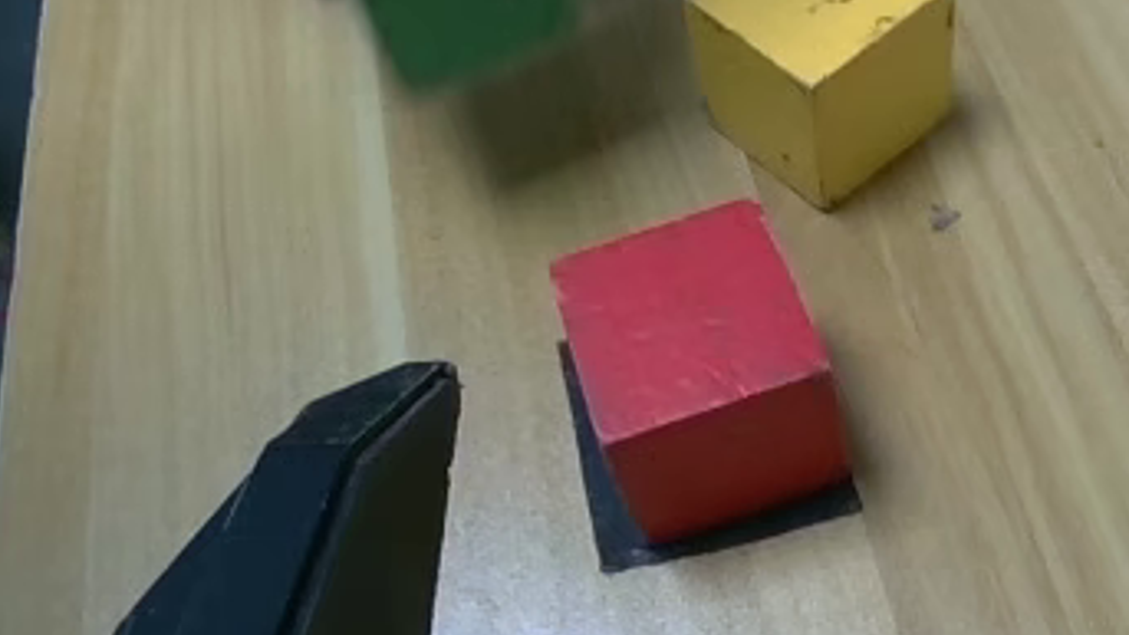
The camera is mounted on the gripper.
<question>How much is the width of the red block seen at (x=692, y=366)? Tell me briefly.</question>
<answer>The red block seen at (x=692, y=366): about 0.040 meters.</answer>
<question>Range to the red block seen at (x=692, y=366)? Answer in a sentence.</question>
<answer>The depth is 0.215 meters.</answer>
